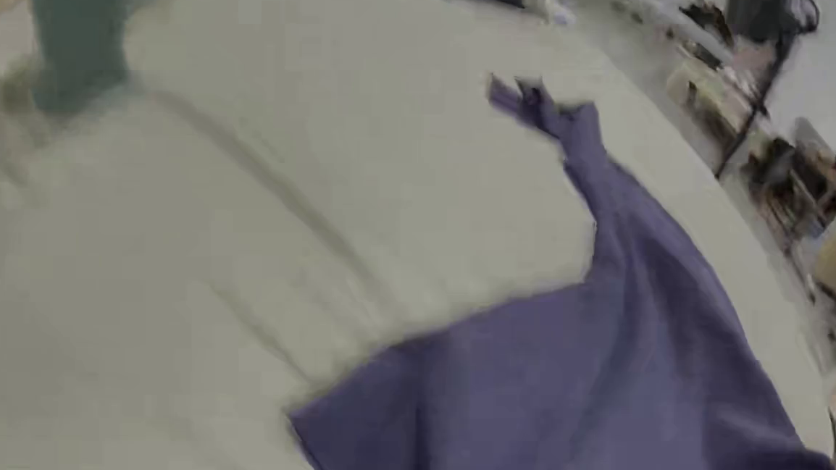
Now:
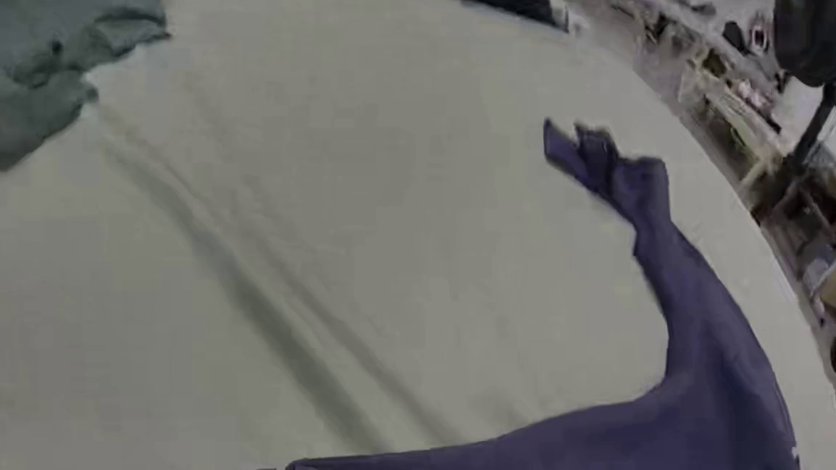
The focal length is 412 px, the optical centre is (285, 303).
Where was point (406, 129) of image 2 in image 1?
[374, 80]
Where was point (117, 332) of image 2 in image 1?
[170, 195]
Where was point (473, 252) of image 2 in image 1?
[422, 153]
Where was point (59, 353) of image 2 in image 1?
[126, 209]
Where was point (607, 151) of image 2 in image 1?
[543, 95]
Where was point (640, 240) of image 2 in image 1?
[569, 157]
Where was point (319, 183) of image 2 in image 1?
[308, 112]
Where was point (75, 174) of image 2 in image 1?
[127, 109]
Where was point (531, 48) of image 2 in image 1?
[492, 26]
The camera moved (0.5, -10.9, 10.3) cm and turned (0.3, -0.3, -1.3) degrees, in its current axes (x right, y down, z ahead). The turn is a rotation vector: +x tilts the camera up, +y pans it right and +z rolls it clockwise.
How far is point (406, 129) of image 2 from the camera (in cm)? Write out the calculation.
Same point in image 1: (374, 80)
Lens distortion: too large to triangulate
Depth ≈ 36.2 cm
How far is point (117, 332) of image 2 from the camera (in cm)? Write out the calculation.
Same point in image 1: (170, 195)
Lens distortion: too large to triangulate
Depth ≈ 22.9 cm
